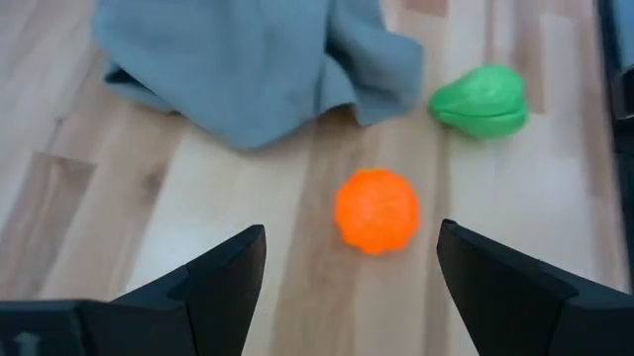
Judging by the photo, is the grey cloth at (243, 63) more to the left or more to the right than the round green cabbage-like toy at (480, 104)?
left

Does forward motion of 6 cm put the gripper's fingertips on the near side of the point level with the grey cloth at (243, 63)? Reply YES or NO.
YES

